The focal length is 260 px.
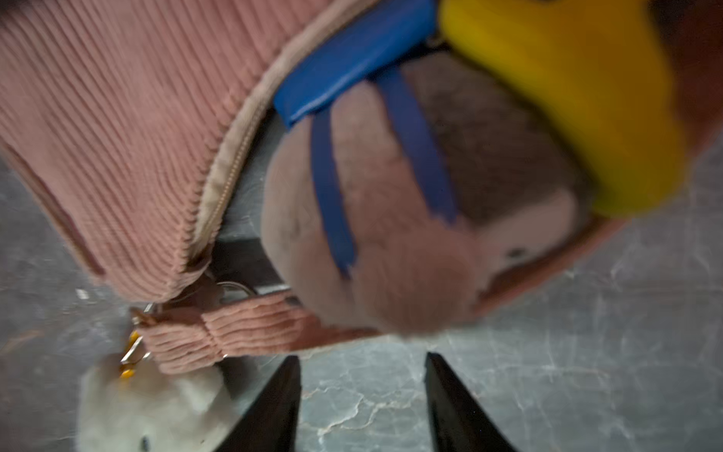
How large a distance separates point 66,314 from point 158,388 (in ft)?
0.33

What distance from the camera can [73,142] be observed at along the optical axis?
0.10 metres

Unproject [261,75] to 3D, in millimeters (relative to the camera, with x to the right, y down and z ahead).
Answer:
(-29, -41, 74)

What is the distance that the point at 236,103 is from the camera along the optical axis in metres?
0.08

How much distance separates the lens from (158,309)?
0.11 metres

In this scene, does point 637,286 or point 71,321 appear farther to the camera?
point 71,321

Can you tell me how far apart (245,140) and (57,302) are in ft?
0.58

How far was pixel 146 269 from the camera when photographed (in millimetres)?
107

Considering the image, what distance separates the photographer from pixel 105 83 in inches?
3.60

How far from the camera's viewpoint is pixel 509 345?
10.8cm

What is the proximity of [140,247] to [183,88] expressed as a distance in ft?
0.21

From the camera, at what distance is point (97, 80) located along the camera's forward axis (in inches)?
3.60

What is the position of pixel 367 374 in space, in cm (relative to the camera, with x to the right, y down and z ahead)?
(0.3, 6.7, 12.7)

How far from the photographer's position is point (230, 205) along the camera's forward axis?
115 millimetres

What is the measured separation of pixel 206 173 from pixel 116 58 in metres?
0.05

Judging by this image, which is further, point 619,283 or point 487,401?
point 487,401
